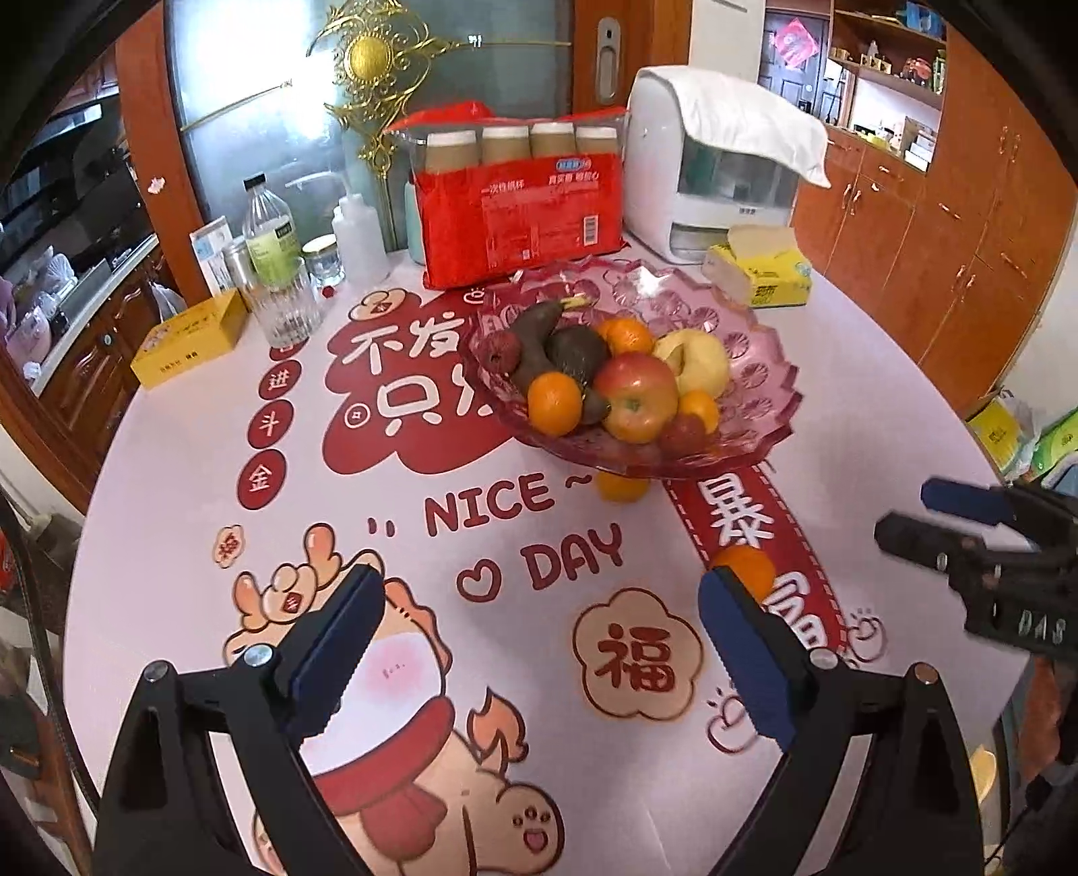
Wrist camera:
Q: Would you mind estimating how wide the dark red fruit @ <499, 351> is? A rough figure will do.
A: 1 inch, roughly.
